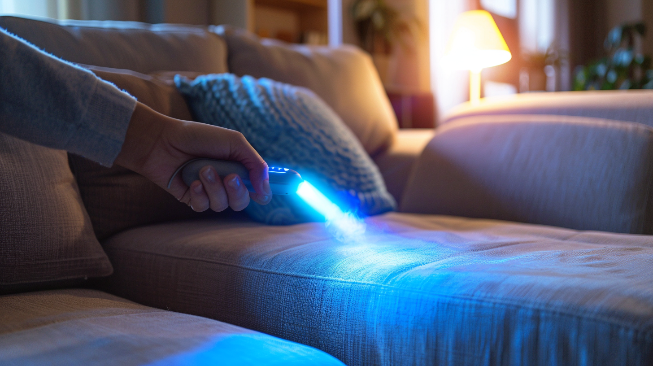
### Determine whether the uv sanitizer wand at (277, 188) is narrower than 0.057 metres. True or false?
True

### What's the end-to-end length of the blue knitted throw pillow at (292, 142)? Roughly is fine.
0.5 metres

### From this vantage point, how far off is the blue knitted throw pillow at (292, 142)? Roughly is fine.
1.2 metres

